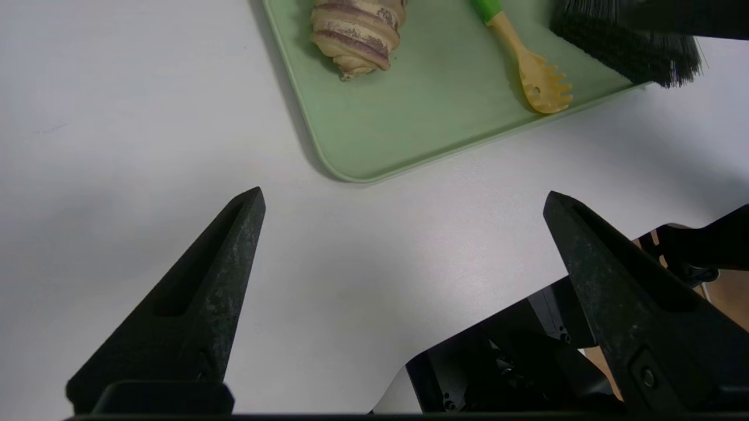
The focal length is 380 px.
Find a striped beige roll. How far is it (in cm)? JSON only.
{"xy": [354, 24], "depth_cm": 24.7}
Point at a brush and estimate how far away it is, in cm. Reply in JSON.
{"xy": [653, 57], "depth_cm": 33.6}
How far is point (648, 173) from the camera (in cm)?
38.4
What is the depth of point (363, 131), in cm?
28.7
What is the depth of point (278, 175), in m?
0.269
